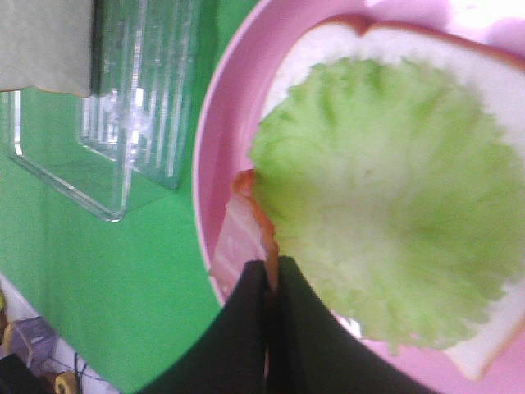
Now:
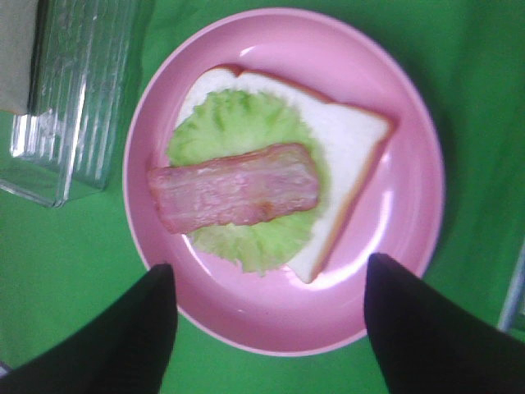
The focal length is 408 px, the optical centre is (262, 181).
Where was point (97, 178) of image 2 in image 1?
[168, 175]
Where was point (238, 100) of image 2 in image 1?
[363, 76]
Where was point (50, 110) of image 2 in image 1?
[114, 91]
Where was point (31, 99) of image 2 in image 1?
[94, 77]
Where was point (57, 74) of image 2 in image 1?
[120, 44]
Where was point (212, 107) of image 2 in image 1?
[319, 87]
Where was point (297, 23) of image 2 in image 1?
out of view
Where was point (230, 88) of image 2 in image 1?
[350, 55]
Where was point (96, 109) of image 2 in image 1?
[164, 88]
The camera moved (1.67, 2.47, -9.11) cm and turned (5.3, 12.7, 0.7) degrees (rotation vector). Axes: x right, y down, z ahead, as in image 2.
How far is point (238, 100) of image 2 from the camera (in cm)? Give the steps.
Match in image 1: (363, 76)
Lens distortion: small
With the camera's turn undone = (363, 76) rotated by (-5.3, -12.7, -0.7) degrees = (269, 117)
Disparity in x = 269 - 238 = 31 px
Pixels from centre = 269 - 262 = 7 px
Depth = (focal length * move right - pixels from centre * move ahead) / disparity = (408 * 1.67 - 7 * (-9.11)) / 31 = (681.36 - (-63.77)) / 31 = 745.13 / 31 = 24.0 cm
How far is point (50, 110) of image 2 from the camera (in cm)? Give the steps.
Match in image 1: (114, 91)
Lens distortion: small
With the camera's turn undone = (114, 91) rotated by (-5.3, -12.7, -0.7) degrees = (3, 125)
Disparity in x = 3 - 50 = -47 px
Pixels from centre = 3 - 262 = -259 px
Depth = (focal length * move right - pixels from centre * move ahead) / disparity = (408 * 1.67 - (-259) * (-9.11)) / (-47) = (681.36 - 2359.49) / (-47) = -1678.13 / (-47) = 35.7 cm
